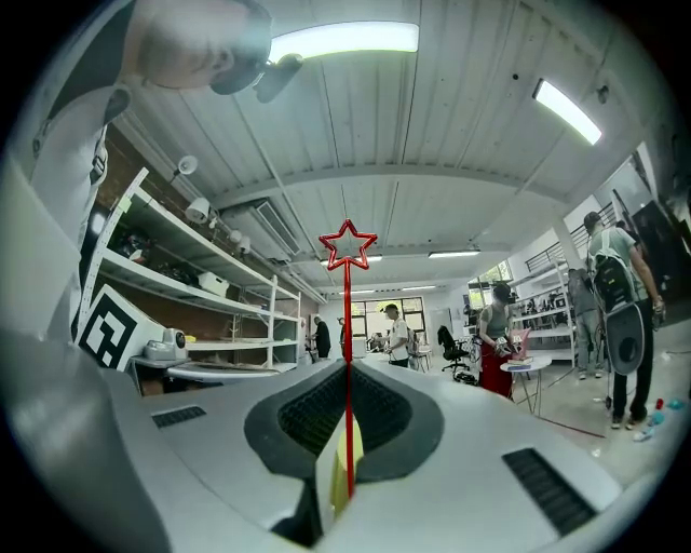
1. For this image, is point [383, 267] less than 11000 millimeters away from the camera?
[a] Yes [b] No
[a]
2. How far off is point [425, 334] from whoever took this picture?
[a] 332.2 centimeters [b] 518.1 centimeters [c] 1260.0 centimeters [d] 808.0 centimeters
[b]
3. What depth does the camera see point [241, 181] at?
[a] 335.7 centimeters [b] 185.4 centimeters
[b]
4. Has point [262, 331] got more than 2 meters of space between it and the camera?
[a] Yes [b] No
[a]
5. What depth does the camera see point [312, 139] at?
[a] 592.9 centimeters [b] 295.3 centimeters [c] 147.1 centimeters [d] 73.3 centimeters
[c]
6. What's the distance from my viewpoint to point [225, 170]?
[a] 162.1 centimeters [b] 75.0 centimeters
[a]
